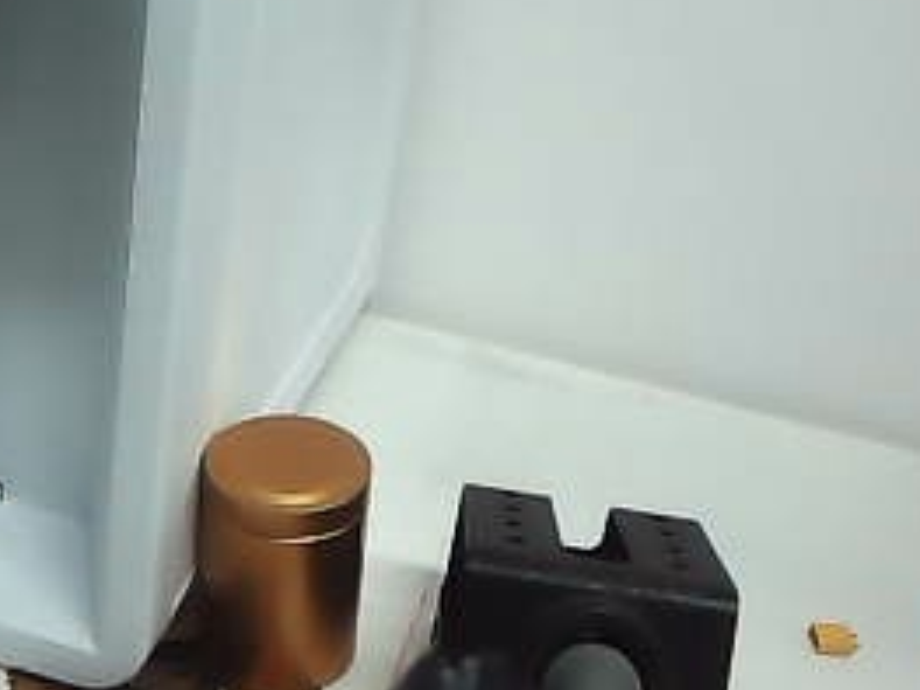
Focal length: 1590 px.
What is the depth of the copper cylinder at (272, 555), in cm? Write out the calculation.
Physical size: about 4.4 cm
Opposite edges: (197, 549), (361, 563)
Apparent size = sqrt((361 - 197)^2 + (563 - 549)^2) = 165 px
Distance = focal length * physical size / apparent size = 1590 * 4.4 / 165 = 42.4 cm
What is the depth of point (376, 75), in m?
0.530
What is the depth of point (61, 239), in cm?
41.2
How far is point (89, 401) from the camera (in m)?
0.412
